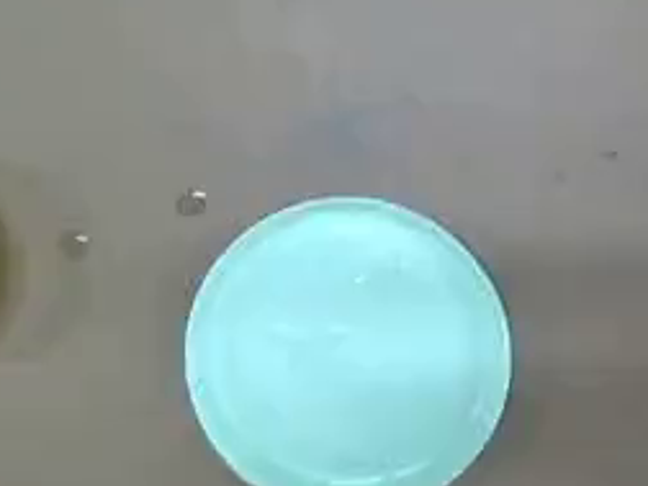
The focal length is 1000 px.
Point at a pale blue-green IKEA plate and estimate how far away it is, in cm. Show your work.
Pixel: (345, 338)
Opposite edges: (186, 357), (510, 357)
Size in the image = 510 - 186 = 324 px
Real size ≈ 18.4 cm
Distance from the camera = focal length * real size / size in the image = 1000 * 18.4 / 324 = 56.8 cm
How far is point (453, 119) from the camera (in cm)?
56.6
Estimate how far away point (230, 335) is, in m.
0.574
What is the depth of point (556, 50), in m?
0.562
